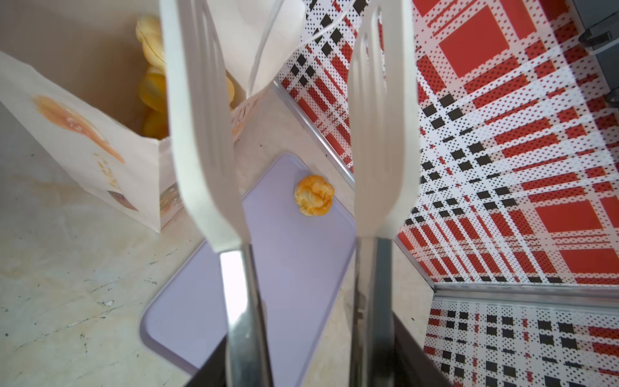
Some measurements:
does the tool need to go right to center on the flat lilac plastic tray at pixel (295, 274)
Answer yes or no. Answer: No.
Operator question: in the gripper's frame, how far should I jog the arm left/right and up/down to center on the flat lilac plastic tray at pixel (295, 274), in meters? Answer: 0.032 meters to the left / 0.239 meters down.
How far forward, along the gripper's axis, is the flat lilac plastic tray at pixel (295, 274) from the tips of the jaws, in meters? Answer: Approximately 0.243 meters.
